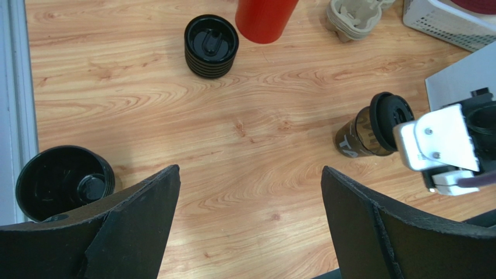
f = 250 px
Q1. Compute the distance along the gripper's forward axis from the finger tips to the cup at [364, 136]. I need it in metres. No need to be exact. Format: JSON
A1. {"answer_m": 0.18}

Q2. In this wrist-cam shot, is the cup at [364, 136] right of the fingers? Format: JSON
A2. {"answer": true}

